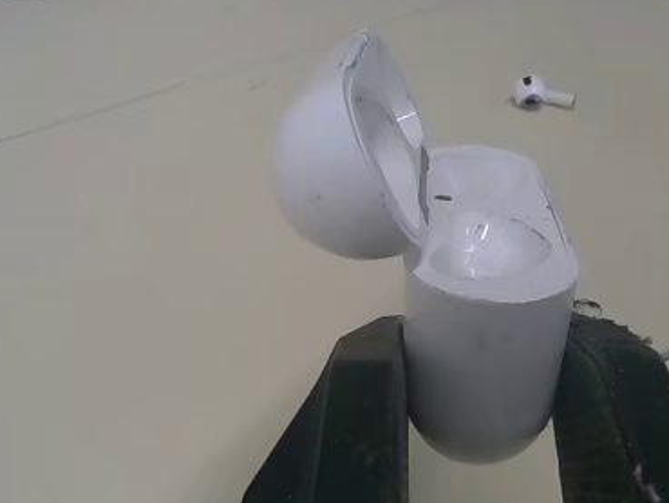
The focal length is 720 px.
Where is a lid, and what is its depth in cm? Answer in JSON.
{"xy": [351, 140], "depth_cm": 7.8}
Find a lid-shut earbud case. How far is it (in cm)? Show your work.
Location: (467, 212)
Edges: (329, 59), (548, 412)
Size in the image = sqrt((548 - 329)^2 + (412 - 59)^2) = 415 px
Actual size ≈ 5.0 cm
Depth = focal length * actual size / size in the image = 720 * 5.0 / 415 = 8.7 cm
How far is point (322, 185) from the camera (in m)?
0.079
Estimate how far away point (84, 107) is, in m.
0.314
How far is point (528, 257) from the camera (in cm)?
8.3
